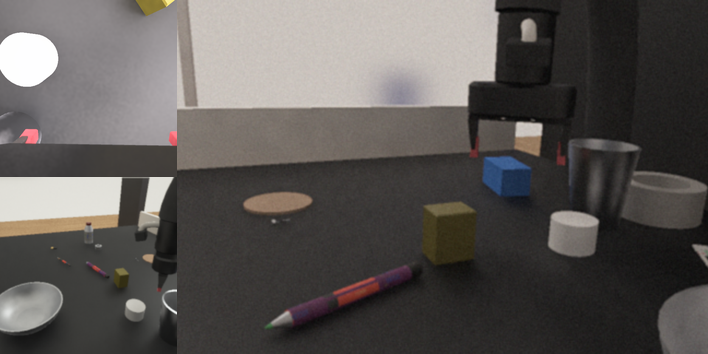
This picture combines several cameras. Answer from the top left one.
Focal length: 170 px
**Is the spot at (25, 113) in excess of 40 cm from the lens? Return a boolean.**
False

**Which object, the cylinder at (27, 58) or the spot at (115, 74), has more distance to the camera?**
The spot at (115, 74).

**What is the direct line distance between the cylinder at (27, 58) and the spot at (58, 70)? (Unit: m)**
Roughly 0.04 m.

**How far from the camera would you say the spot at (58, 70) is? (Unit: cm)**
Roughly 20 cm.

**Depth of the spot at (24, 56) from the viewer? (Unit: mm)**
Roughly 161 mm.

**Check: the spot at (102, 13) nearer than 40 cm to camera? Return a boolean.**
True

